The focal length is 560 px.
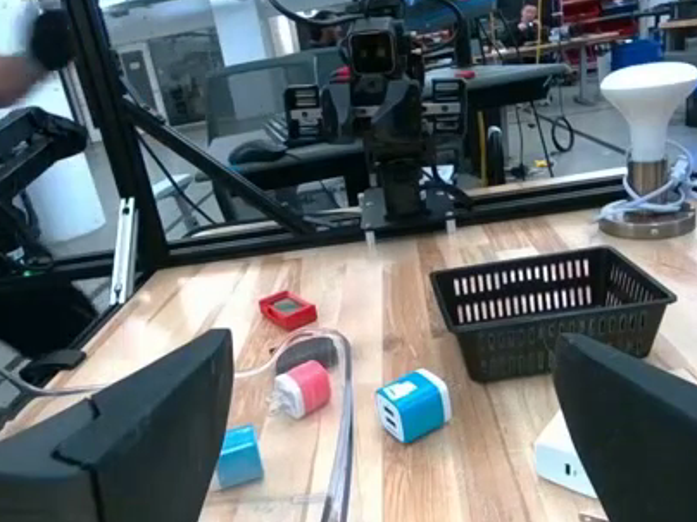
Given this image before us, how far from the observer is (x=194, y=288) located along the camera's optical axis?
707mm

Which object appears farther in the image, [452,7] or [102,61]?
[452,7]

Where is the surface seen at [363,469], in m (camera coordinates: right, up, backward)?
(0.009, -0.130, -0.350)

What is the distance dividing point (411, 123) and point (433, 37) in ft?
2.371

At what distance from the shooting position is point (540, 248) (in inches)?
25.27

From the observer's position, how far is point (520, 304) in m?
0.488

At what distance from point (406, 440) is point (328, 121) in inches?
12.99

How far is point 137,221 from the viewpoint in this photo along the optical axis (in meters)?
0.773

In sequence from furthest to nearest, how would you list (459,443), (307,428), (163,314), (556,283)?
(163,314) > (556,283) > (307,428) > (459,443)

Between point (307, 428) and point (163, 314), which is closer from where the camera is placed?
point (307, 428)

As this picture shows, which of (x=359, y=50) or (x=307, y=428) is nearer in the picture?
(x=307, y=428)

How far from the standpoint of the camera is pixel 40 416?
474mm

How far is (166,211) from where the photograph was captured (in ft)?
2.794

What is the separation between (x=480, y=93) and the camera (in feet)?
3.830

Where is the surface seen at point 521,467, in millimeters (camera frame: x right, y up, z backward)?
(102, -121, -329)

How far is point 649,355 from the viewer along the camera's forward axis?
411 mm

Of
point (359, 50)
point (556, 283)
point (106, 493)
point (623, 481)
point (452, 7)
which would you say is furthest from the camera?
point (452, 7)

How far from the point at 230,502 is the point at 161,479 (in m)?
0.295

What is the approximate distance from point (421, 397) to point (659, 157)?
1.442 ft

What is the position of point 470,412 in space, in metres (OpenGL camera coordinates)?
(0.083, -0.104, -0.385)

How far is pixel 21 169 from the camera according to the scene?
839mm

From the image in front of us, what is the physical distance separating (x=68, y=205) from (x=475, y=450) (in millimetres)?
4738

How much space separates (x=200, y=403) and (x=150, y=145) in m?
0.739
